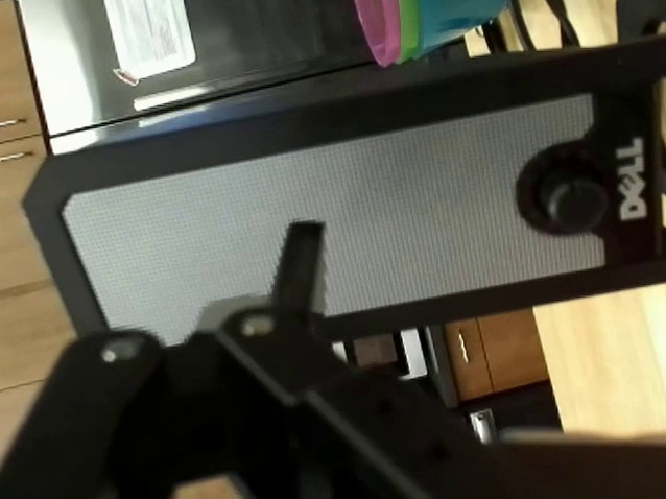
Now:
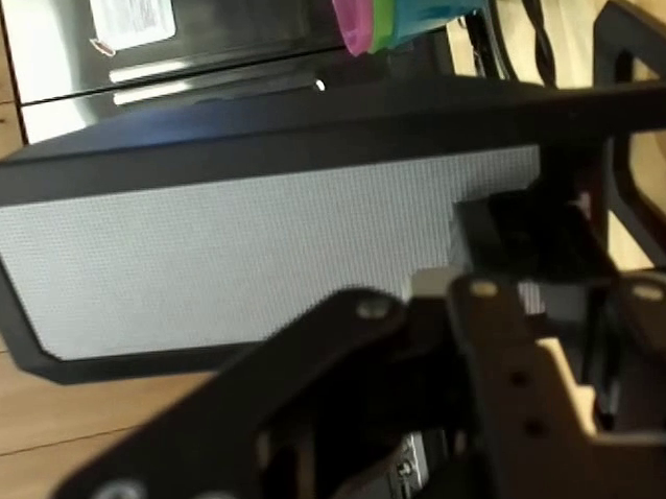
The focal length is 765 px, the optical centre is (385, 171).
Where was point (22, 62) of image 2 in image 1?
[48, 95]
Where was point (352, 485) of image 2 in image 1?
on the gripper
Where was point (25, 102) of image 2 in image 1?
[53, 134]
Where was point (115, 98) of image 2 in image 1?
[139, 126]
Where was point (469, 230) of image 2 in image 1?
moved
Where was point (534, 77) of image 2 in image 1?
hidden
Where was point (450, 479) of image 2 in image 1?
on the gripper
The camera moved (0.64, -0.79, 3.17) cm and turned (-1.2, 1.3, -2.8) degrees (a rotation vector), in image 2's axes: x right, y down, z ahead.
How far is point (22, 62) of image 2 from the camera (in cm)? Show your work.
Same point in image 1: (48, 95)
Lens distortion: small
With the camera's turn undone = (48, 95) rotated by (1.2, -1.3, 2.8) degrees = (31, 61)
Shift in x = 31 - 22 = 9 px, too small to triangulate
Estimated depth: about 207.6 cm
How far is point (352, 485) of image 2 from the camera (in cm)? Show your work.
Same point in image 1: it moves with the camera, so can't triangulate
Estimated depth: about 11.6 cm
